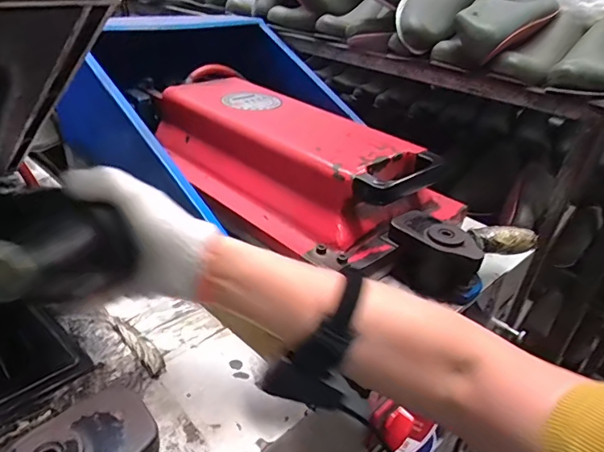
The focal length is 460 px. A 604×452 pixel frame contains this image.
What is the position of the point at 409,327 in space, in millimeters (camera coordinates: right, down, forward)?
(84, 79, 362)

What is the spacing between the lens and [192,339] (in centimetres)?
47.6

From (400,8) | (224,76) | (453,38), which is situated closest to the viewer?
(453,38)

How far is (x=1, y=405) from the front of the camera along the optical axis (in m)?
0.396

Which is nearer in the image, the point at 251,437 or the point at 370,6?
the point at 251,437

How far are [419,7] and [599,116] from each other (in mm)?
318

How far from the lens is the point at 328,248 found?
549mm

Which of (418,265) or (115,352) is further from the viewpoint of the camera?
(418,265)

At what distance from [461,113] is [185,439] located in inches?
38.05

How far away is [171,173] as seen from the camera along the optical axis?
1.982 ft

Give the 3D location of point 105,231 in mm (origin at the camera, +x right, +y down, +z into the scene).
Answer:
(-154, 4, 364)

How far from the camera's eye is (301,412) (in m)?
0.414

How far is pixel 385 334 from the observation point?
360 millimetres

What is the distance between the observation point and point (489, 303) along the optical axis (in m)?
0.670

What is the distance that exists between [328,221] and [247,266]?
213 millimetres

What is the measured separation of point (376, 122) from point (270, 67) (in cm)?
47.9

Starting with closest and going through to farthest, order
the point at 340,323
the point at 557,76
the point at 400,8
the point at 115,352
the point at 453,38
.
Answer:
the point at 340,323 → the point at 115,352 → the point at 557,76 → the point at 453,38 → the point at 400,8

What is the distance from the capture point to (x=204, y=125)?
2.390ft

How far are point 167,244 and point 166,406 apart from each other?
0.502 ft

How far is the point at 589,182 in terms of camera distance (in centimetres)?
98.2

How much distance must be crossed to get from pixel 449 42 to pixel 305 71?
11.28 inches

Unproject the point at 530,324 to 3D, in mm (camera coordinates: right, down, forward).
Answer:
(571, 247, 1161)
